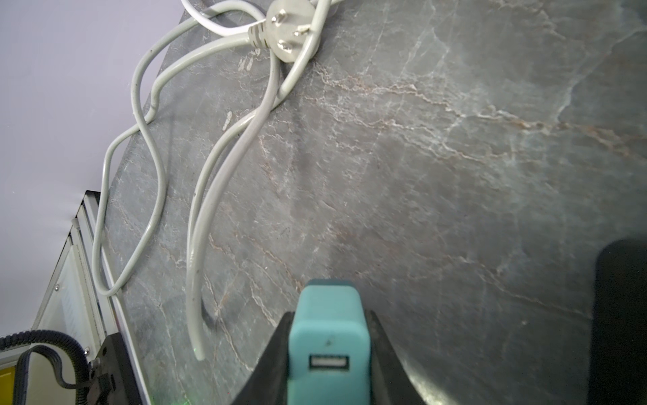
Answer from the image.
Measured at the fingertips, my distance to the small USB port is 2.3 cm.
